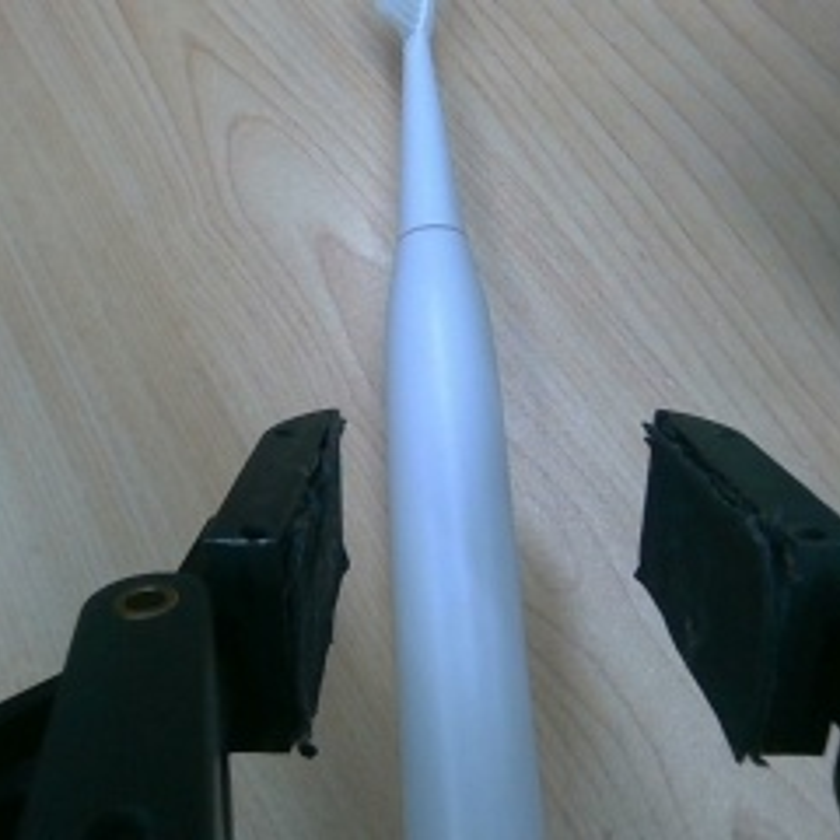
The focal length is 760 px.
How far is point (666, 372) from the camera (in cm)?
17.3
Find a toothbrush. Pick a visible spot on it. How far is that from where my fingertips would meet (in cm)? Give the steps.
Where the fingertips would meet: pixel (489, 463), depth ≈ 11.2 cm
Toothbrush: pixel (470, 750), depth ≈ 13.4 cm
Forward = object depth - fingertip depth = 13.4 - 11.2 = 2.2 cm
Right of the fingertips ≈ -0.1 cm
Down from the fingertips ≈ 5.2 cm
Total distance = √(forward² + right² + down²) = √(2.2² + (-0.1)² + 5.2²) = 5.6 cm
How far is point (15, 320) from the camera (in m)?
0.184
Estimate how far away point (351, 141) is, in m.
0.194
